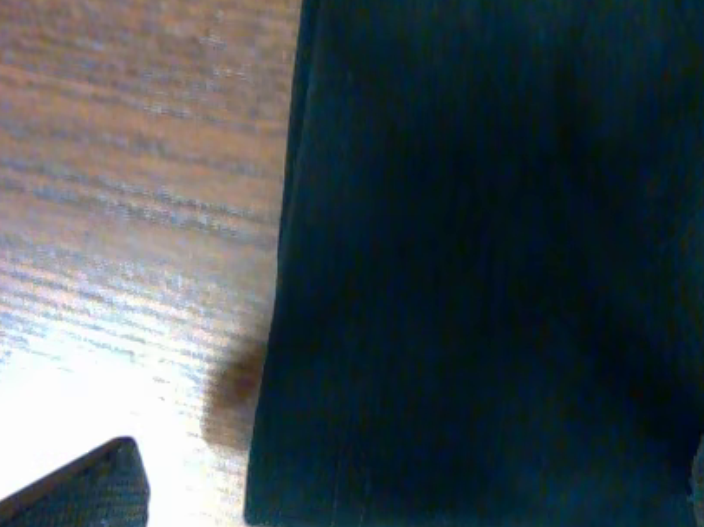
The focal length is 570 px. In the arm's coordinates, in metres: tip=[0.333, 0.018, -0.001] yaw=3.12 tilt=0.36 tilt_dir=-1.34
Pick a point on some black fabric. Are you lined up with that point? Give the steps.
Black fabric: pixel (626, 248)
Where the gripper would land: (418, 458)
Gap right in the picture ≈ 0.034 m
Gap up in the picture ≈ 0.037 m
Picture right, in the arm's axes = (cos(yaw), sin(yaw)) = (cos(3.12), sin(3.12)) = (-1.000, 0.022)
Picture up, in the arm's axes = (-sin(yaw), cos(yaw)) = (-0.022, -1.000)
Move = gap right × picture right + gap up × picture up = 0.034 × (-1.000, 0.022) + 0.037 × (-0.022, -1.000) = (-0.035, -0.036) m
Goal = tip + move = (0.333, 0.018) + (-0.035, -0.036) = (0.298, -0.018) m
Distance to move = √((-0.035)² + (-0.036)²) = 0.050 m
Lined up (within 0.02 m)? 0.050 ≥ 0.02, so no
